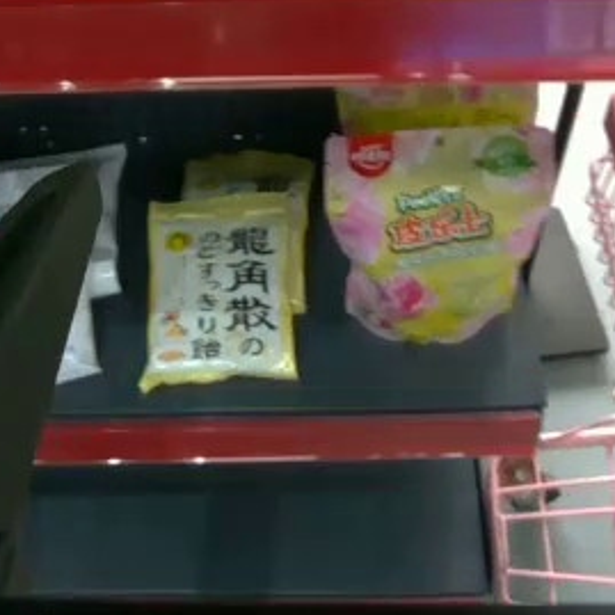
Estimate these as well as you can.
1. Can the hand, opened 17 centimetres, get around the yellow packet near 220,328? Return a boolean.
True
